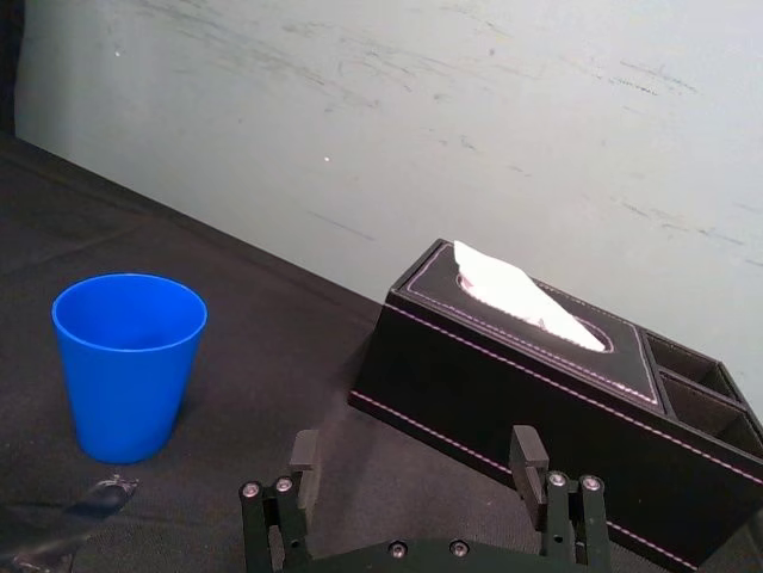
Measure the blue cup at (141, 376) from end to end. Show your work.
Physical size ≈ 9.4 cm
Opposite edges: (121, 274), (157, 450)
Size in the image = √((157 − 121)² + (450 − 274)²) = 180 px
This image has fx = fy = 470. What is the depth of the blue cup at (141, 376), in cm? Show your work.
Distance = focal length × physical size ÷ size in the image = 470 × 9.4 ÷ 180 = 24.5 cm
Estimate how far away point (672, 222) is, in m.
0.567
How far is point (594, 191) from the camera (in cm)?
58.4
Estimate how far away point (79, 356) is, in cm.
19.5
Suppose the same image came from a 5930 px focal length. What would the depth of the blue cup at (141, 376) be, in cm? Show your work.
Distance = focal length × physical size ÷ size in the image = 5930 × 9.4 ÷ 180 = 309.7 cm
